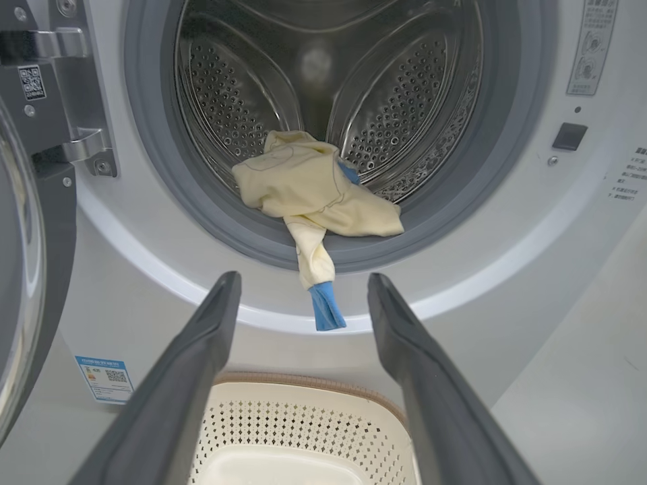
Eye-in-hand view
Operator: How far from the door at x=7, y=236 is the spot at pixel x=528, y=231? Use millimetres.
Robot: 405 mm.
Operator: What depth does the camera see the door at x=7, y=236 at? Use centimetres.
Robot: 15.4 cm.
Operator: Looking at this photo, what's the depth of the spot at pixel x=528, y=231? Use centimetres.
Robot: 33.3 cm.
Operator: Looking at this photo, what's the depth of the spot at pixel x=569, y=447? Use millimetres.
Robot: 556 mm.
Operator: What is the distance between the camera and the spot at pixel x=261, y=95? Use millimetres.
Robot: 582 mm.
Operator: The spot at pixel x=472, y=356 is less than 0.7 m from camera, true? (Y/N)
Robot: Y.
